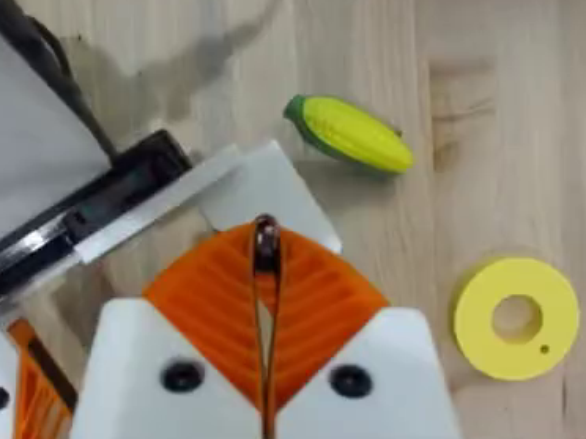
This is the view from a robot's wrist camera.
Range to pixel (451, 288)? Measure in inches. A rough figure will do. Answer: 17 in
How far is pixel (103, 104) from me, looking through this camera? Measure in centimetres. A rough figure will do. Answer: 39 cm
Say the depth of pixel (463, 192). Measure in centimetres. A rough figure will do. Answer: 42 cm
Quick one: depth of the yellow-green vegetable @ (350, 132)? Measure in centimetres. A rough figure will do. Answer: 38 cm
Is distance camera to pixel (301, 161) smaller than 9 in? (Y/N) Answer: N
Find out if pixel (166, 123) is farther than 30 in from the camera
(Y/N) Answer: N
